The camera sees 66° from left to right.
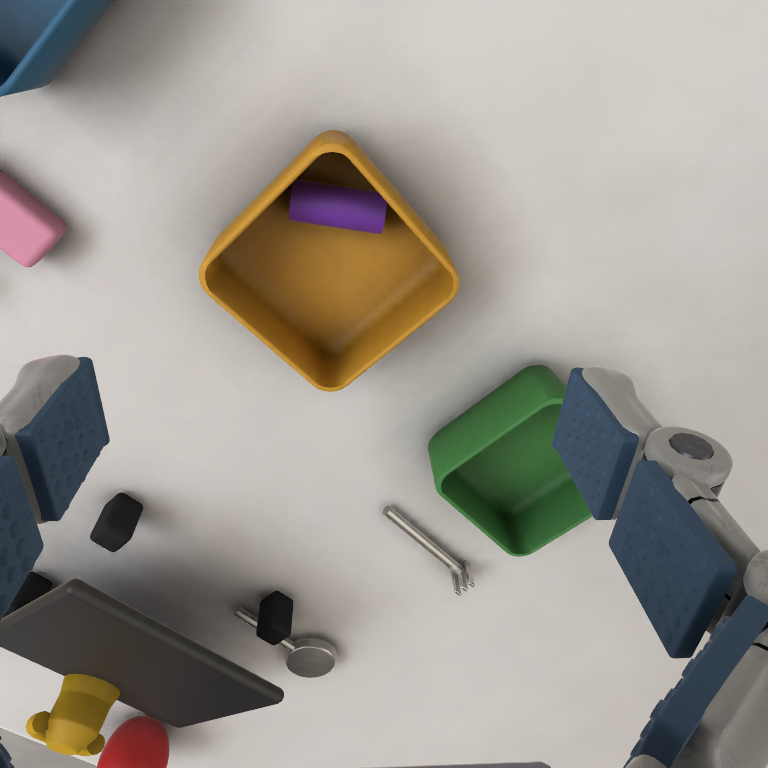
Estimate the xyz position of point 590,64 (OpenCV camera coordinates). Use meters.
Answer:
(0.077, -0.119, 0.222)

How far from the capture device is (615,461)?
0.385 ft

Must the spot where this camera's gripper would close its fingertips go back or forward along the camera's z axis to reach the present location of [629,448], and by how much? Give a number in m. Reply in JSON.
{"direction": "back", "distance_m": 0.024}

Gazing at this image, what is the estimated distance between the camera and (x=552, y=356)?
11.29 inches

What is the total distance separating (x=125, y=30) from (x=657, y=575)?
233 mm

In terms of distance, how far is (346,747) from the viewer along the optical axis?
0.458 meters

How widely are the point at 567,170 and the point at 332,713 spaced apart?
0.394m

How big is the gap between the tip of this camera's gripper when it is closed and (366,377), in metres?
0.147

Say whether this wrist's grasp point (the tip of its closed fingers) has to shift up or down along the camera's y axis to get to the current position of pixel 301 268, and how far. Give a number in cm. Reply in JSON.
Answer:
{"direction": "up", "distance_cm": 5.3}

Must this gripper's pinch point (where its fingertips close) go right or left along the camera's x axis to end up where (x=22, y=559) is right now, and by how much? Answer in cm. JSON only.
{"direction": "left", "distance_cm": 5.2}

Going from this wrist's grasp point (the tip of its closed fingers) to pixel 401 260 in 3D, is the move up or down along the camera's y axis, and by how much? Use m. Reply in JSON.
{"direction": "up", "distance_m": 0.056}

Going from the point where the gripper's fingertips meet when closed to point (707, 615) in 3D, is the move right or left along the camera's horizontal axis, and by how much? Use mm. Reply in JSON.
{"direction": "right", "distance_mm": 61}

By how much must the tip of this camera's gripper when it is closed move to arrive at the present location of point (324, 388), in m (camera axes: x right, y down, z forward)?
(-0.014, -0.002, 0.108)

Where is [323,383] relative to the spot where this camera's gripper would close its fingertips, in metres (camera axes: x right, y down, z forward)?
(-0.015, -0.004, 0.109)

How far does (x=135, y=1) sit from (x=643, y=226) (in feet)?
0.698

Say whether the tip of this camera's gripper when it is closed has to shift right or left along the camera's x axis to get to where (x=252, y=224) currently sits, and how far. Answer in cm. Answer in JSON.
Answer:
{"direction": "left", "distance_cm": 4.3}

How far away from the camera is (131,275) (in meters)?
0.253

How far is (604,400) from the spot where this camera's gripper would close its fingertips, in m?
0.059

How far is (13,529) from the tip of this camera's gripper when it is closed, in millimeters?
68

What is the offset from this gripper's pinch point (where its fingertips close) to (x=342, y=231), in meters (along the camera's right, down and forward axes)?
(-0.006, -0.067, 0.105)
